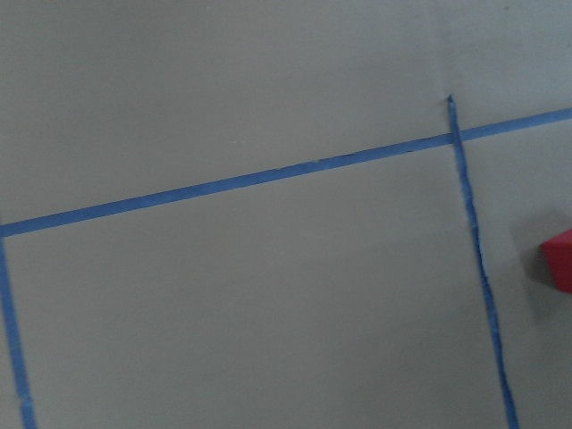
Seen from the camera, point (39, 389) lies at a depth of 34.8cm.
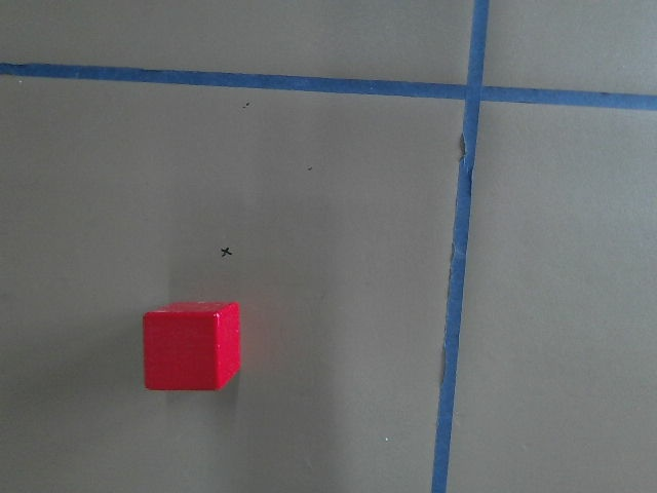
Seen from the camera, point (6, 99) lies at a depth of 35.3cm.
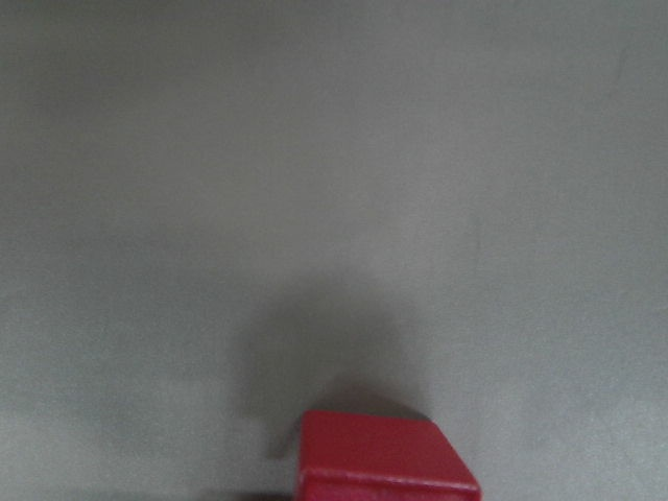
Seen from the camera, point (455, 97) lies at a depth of 18.0cm.
